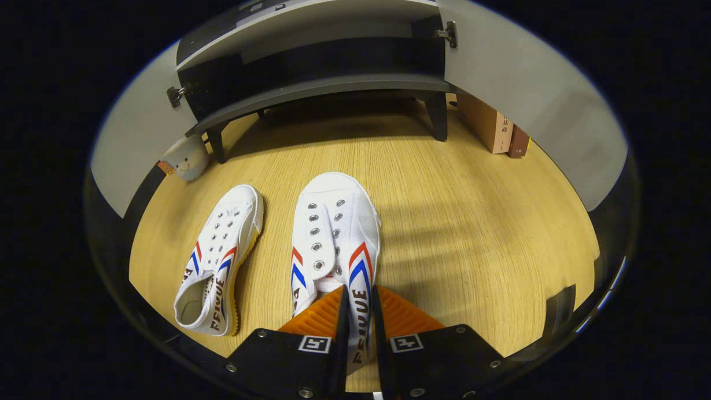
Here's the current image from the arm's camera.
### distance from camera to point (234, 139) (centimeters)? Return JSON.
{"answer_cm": 40.7}

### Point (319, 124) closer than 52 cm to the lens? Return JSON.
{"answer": true}

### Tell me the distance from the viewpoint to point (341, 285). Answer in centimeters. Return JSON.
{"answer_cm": 13.2}

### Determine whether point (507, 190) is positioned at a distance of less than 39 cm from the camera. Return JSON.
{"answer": true}

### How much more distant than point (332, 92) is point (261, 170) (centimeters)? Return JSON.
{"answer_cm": 7.6}

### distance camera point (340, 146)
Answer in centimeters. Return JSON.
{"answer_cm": 29.9}

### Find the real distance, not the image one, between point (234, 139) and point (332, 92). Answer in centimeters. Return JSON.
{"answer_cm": 36.2}

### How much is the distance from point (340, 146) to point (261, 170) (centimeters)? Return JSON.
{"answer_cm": 14.5}

